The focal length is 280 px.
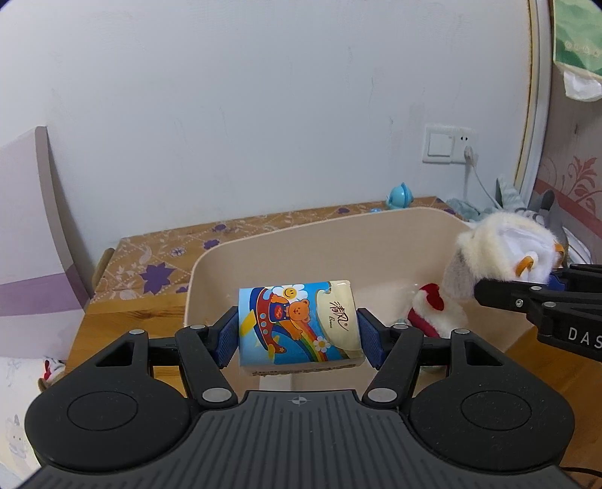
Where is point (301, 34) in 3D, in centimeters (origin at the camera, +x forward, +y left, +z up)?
(38.8, -0.3, 36.7)

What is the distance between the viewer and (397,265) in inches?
13.83

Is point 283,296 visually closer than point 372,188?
Yes

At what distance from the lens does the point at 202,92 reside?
0.41 metres

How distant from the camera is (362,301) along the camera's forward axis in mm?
344

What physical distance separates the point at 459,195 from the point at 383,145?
0.29 metres

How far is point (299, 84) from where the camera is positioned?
0.44 meters

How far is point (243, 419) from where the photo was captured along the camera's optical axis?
0.05 metres

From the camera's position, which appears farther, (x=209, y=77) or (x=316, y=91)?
(x=316, y=91)

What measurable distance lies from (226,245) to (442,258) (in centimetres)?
26.2

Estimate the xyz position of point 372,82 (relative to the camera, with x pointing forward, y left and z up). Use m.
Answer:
(0.461, -0.140, 0.314)

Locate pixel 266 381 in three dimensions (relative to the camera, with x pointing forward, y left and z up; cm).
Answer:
(24.9, 3.2, -13.1)

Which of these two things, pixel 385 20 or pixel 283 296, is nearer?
pixel 283 296

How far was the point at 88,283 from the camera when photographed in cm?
51.2

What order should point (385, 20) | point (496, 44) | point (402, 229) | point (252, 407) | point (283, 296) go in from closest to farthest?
point (252, 407) → point (283, 296) → point (402, 229) → point (385, 20) → point (496, 44)

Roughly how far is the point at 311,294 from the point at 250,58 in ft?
1.43

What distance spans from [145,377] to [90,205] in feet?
1.88

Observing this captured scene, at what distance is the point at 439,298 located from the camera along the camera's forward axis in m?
0.25

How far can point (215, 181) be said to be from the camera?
1.665 feet

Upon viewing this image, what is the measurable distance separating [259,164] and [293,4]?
315 mm

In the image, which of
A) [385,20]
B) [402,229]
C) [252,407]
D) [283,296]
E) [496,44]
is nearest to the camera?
[252,407]

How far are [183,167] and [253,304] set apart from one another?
16.73 inches

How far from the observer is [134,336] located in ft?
0.28
